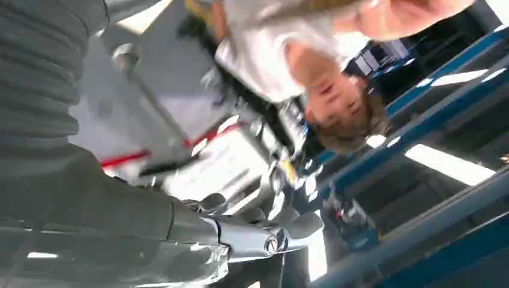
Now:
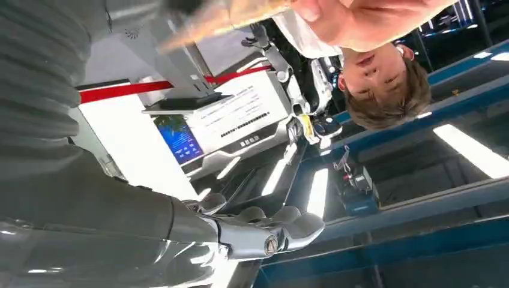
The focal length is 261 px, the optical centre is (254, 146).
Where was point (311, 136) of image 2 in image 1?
[295, 180]
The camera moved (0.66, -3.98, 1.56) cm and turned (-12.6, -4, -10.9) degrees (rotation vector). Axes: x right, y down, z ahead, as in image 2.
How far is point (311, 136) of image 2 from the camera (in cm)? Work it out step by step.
In image 1: (295, 180)
Lens distortion: small
Without the rotation = (295, 180) rotated by (12.6, 4, 10.9) degrees = (312, 132)
Disparity in y = 132 - 136 = -4 px, too small to triangulate
Depth by eye ≈ 217.5 cm
